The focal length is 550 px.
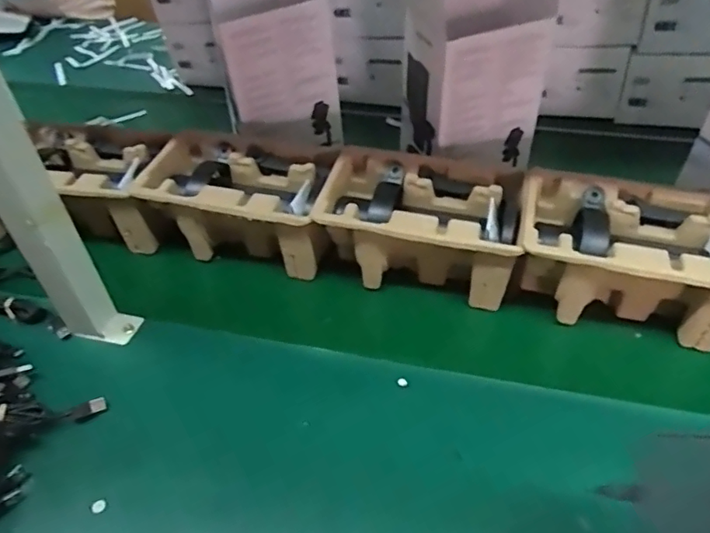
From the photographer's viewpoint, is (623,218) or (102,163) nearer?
(623,218)

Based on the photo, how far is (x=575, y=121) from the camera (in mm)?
867

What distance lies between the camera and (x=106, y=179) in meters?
0.657

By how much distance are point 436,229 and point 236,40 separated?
36.2cm

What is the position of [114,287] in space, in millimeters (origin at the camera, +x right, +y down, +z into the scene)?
(-287, 26, 653)

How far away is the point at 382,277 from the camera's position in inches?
25.51

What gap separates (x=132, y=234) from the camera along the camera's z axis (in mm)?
694

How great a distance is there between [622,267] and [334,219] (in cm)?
28.5

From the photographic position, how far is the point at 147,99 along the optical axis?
104.7 cm

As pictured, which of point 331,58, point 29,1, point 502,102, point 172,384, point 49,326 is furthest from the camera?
point 29,1

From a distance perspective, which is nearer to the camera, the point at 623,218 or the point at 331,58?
the point at 623,218

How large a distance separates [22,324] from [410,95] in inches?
21.78

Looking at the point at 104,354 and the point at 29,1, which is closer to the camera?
the point at 104,354

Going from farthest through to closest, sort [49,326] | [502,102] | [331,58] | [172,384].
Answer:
[331,58]
[502,102]
[49,326]
[172,384]

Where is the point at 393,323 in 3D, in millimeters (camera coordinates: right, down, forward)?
(52, 78, 745)

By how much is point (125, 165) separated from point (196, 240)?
15.3cm

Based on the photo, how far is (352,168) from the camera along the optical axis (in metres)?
0.677

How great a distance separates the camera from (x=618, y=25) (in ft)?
2.587

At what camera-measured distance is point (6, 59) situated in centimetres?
120.4

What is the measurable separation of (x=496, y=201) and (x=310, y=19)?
0.351 metres

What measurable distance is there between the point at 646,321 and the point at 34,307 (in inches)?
27.34

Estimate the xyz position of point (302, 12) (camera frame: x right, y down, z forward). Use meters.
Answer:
(-0.068, -0.331, 0.711)

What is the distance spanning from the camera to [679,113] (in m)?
0.834
